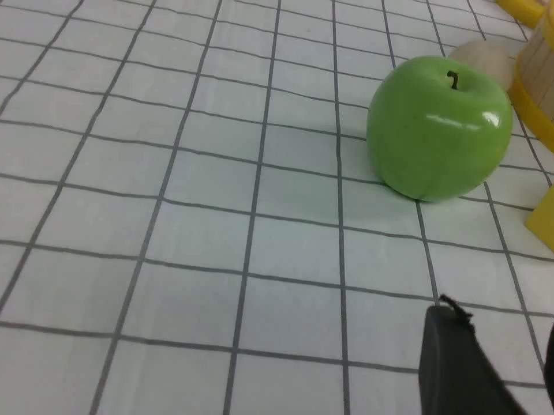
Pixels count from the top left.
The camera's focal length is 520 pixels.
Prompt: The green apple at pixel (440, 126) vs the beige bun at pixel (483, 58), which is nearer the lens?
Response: That's the green apple.

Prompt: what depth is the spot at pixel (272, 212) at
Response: It's about 27.6 centimetres away.

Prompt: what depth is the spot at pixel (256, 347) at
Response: Around 22.0 centimetres.

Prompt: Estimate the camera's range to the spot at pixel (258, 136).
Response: Roughly 31.7 centimetres.

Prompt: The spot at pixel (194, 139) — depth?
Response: 30.5 centimetres from the camera.

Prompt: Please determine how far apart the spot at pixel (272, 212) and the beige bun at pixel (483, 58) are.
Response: 24.9 centimetres

